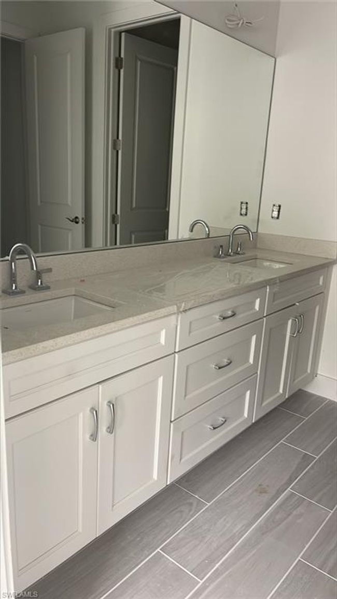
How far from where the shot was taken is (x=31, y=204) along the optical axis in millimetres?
1739

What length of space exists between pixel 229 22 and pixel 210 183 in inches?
32.8

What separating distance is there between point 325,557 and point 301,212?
1.91m

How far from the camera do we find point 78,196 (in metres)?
1.93

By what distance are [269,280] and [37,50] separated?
1.33 metres

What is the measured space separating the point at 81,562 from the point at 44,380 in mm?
801

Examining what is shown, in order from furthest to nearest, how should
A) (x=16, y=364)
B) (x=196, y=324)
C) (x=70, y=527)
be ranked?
(x=196, y=324) > (x=70, y=527) > (x=16, y=364)

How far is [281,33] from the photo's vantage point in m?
2.79

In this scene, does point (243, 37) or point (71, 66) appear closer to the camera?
point (71, 66)

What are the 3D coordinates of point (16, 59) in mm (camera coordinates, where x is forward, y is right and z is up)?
(1565, -513, 807)

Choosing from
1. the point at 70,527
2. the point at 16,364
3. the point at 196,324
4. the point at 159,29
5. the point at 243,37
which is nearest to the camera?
the point at 16,364

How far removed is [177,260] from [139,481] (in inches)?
46.4

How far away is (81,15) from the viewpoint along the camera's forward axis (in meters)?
1.76

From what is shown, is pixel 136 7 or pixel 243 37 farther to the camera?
pixel 243 37

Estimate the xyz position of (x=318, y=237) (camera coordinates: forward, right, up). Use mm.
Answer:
(2826, 914, 377)

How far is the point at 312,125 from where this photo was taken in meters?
2.73

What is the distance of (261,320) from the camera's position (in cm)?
221

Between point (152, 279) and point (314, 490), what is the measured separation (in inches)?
46.9

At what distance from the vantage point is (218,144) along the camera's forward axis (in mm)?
2672

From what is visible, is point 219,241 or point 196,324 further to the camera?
point 219,241

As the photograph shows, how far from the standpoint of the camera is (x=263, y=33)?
271 cm

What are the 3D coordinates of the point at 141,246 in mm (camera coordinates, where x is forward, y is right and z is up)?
(2225, -130, 255)

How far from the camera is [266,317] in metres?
2.25
